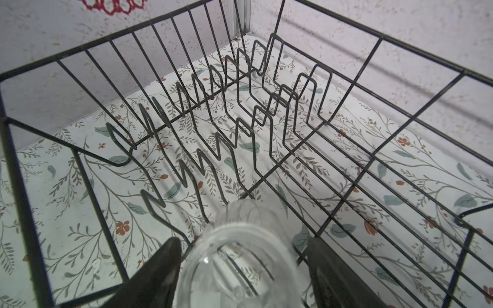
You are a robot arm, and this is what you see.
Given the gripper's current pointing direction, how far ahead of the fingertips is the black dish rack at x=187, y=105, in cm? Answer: Around 23.4 cm
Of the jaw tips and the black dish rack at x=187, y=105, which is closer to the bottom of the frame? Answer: The jaw tips
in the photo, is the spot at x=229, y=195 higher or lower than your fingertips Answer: Higher
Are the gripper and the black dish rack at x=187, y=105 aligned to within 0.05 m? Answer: No
